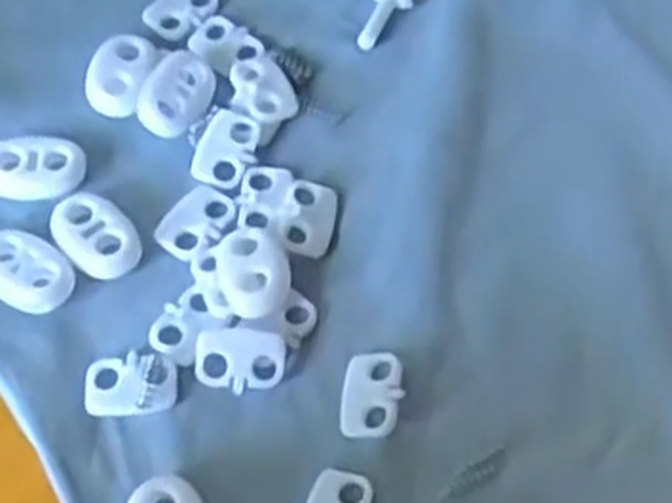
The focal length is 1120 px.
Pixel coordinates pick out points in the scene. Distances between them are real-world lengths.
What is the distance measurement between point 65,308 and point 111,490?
0.137 feet

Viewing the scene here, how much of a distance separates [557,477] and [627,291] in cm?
4.7

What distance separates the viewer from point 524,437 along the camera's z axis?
0.229 m

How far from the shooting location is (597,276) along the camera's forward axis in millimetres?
248

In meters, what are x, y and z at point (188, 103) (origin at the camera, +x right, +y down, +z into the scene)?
(-0.034, -0.035, 0.264)

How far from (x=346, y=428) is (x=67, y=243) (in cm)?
7.4

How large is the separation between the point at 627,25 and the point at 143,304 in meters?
0.144

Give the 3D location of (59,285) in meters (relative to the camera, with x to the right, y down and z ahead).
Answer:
(-0.059, 0.007, 0.244)

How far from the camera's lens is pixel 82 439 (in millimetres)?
229

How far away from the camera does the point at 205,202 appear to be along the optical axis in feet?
0.841

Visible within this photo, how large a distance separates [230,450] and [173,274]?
0.043m

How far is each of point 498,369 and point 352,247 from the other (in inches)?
1.70

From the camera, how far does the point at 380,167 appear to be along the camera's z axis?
0.849 feet

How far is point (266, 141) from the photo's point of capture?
0.263m

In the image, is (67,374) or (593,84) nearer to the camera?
(67,374)

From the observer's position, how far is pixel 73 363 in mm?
237

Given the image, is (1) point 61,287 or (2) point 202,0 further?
(2) point 202,0

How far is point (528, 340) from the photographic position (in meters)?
0.240

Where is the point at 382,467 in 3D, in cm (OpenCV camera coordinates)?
(0.9, 4.4, 22.6)

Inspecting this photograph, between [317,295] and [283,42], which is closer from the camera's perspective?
[317,295]

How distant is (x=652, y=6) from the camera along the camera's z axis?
29.1 cm
